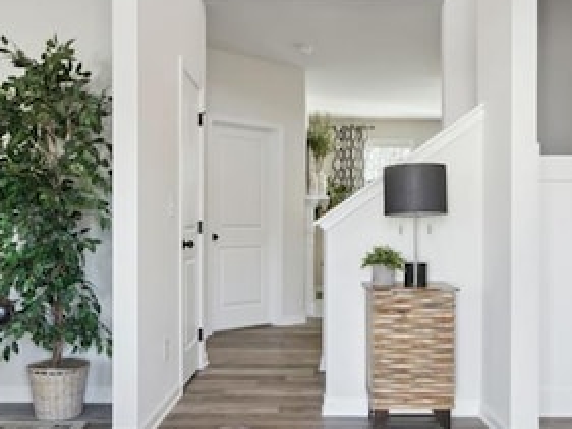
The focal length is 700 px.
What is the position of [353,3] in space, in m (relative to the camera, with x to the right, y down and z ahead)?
(0.47, -1.45, 4.85)

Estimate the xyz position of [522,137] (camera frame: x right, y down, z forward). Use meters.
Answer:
(1.10, -0.36, 3.21)

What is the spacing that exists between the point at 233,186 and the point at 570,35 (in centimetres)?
377

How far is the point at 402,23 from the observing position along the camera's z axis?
17.4ft

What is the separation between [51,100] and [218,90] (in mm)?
2986

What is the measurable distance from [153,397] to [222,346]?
236 cm

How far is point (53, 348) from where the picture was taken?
376 cm

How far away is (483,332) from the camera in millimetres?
3732

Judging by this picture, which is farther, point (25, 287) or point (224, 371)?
point (224, 371)

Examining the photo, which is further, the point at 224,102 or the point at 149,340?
the point at 224,102

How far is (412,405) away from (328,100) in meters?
5.80

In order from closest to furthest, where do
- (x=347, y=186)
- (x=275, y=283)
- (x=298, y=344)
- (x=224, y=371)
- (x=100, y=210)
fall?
1. (x=100, y=210)
2. (x=224, y=371)
3. (x=298, y=344)
4. (x=275, y=283)
5. (x=347, y=186)

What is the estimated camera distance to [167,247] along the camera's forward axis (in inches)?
154

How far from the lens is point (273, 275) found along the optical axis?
7227 mm

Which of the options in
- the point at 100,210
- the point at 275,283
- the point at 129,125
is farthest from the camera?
the point at 275,283

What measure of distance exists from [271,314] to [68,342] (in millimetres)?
3698

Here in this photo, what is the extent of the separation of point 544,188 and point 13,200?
2.74m

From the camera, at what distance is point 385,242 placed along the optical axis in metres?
3.86

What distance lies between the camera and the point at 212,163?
21.8 ft

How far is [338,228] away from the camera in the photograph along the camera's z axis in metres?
3.89

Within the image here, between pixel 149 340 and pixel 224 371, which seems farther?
pixel 224 371

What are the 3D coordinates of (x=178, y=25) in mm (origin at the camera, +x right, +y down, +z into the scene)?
(-623, -1103, 4174)

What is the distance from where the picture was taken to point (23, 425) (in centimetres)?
360
